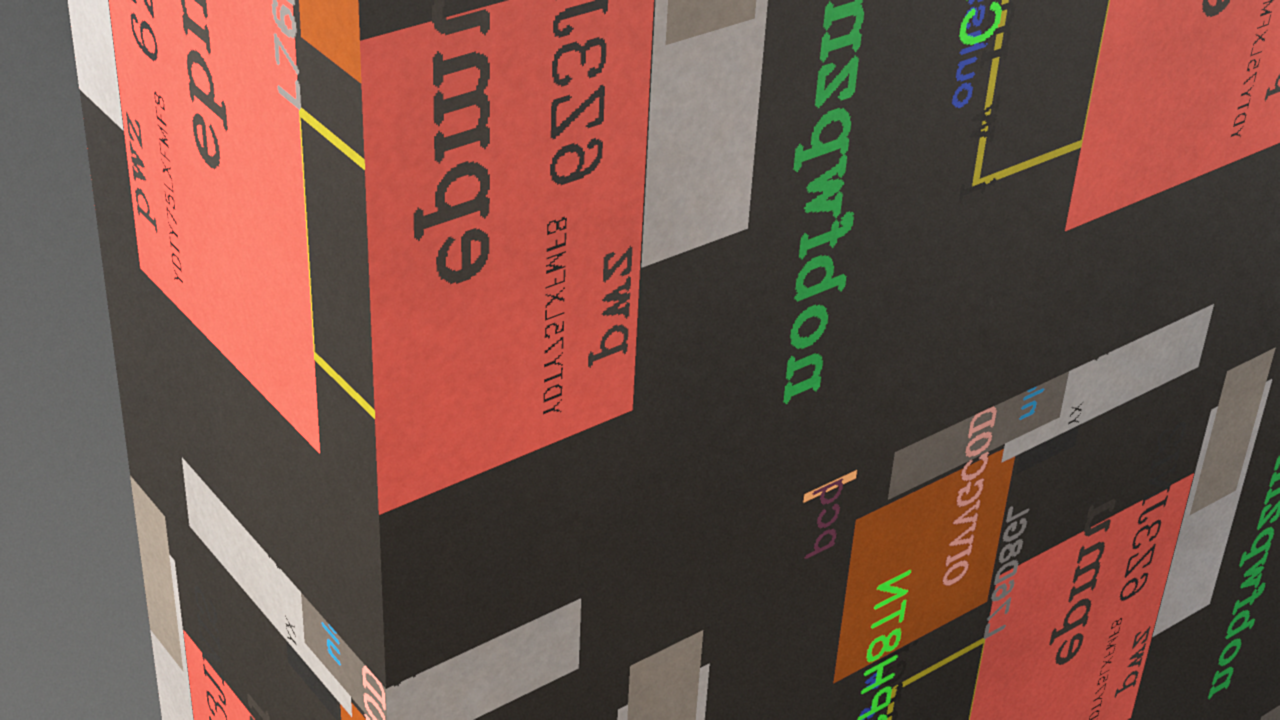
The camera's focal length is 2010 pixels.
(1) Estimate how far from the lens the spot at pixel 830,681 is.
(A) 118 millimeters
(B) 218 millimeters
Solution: (B) 218 millimeters
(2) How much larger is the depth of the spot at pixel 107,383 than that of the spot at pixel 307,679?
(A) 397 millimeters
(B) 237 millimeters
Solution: (B) 237 millimeters
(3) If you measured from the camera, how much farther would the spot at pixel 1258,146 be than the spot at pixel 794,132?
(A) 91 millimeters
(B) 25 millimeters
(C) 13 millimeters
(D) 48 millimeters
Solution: (D) 48 millimeters
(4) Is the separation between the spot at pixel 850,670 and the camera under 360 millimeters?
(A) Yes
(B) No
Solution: (A) Yes
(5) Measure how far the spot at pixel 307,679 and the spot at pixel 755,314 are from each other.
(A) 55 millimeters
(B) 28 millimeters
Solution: (A) 55 millimeters
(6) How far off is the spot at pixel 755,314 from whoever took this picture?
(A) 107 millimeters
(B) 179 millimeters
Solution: (B) 179 millimeters
